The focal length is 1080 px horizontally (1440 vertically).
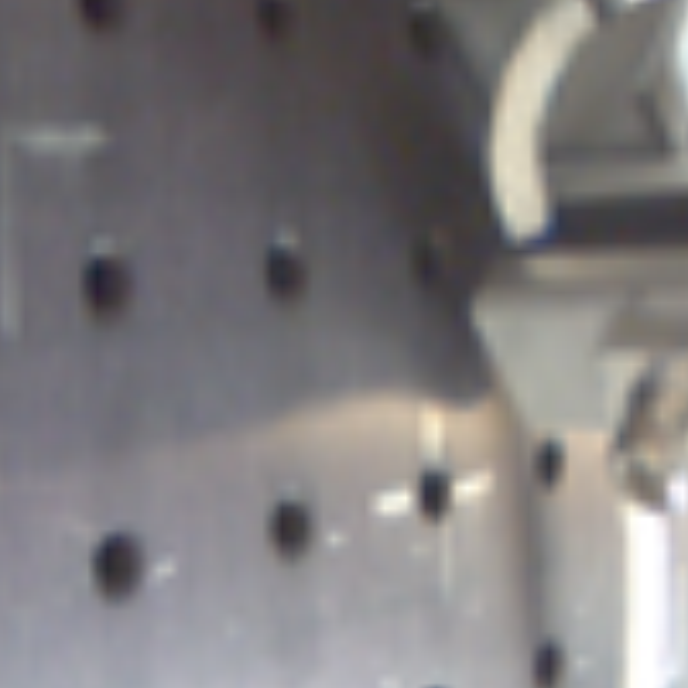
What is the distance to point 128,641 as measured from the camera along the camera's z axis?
4.86 inches

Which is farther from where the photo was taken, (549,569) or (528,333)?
(549,569)

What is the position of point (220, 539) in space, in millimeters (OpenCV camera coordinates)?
(-15, 18, 131)

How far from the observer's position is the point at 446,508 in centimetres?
15.5

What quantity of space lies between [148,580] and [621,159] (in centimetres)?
7.6

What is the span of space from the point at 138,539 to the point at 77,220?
2.9 cm

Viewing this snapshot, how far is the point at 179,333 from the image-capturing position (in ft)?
0.414

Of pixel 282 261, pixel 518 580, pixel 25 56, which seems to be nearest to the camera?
pixel 25 56

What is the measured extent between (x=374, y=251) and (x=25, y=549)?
0.055 metres

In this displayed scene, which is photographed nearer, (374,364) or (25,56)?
(25,56)

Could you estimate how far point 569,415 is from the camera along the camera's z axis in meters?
0.146

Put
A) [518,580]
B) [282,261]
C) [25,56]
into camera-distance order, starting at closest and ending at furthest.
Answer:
[25,56], [282,261], [518,580]

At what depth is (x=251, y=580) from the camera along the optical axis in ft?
0.438

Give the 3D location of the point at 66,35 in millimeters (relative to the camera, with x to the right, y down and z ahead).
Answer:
(-31, -26, 116)

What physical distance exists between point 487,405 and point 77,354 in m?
0.065

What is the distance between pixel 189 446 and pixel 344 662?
0.033m

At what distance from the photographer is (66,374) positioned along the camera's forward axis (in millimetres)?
118

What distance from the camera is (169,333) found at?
125 mm

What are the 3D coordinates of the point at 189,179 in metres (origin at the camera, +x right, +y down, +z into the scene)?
(-0.018, -0.015, 0.126)

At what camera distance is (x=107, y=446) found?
0.121 meters

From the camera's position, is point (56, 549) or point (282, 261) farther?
point (282, 261)

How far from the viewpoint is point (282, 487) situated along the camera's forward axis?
0.136m

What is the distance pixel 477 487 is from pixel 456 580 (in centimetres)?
1.1
